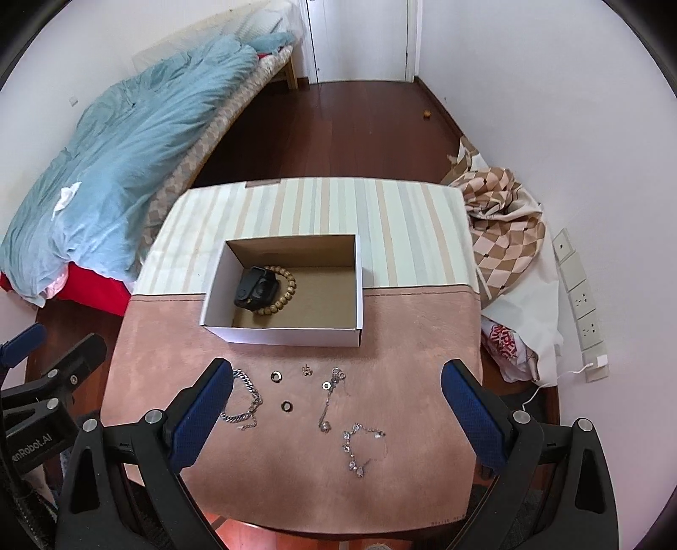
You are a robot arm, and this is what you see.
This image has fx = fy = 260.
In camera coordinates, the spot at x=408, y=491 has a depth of 0.226 m.
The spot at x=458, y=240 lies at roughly 0.377 m from the camera.
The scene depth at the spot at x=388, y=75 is 1.707 m.
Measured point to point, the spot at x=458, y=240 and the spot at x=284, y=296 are 0.279 m apart.
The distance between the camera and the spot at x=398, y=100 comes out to 1.527 m.
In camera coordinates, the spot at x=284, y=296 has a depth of 0.345 m.
